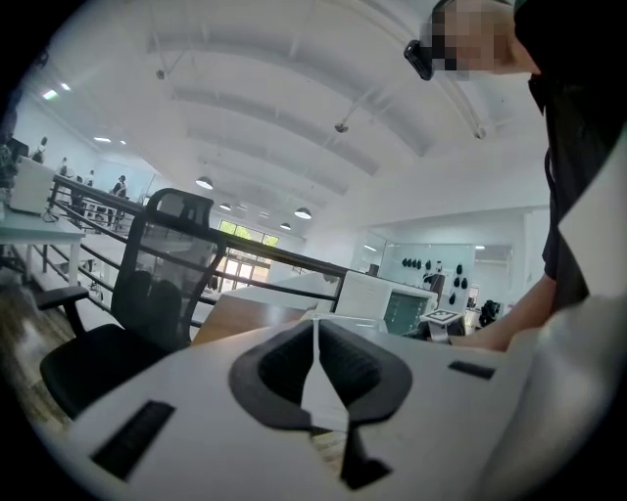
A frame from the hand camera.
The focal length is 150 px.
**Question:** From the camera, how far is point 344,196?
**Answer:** About 491 centimeters.

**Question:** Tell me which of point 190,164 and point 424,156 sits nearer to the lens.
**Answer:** Point 424,156.

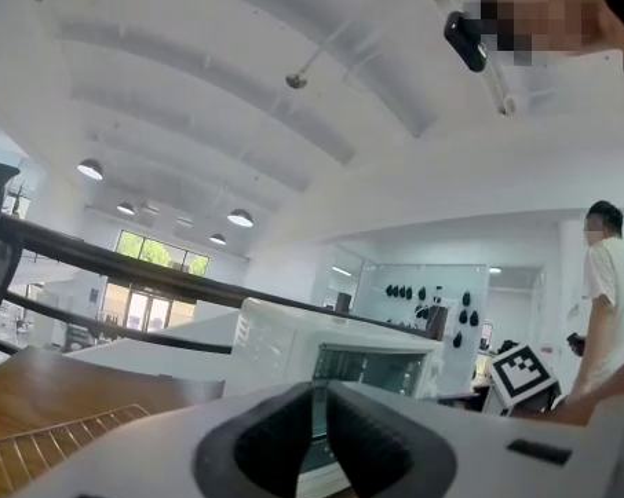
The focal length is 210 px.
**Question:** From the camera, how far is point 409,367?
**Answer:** About 40 centimeters.

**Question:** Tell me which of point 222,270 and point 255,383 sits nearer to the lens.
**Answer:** Point 255,383.

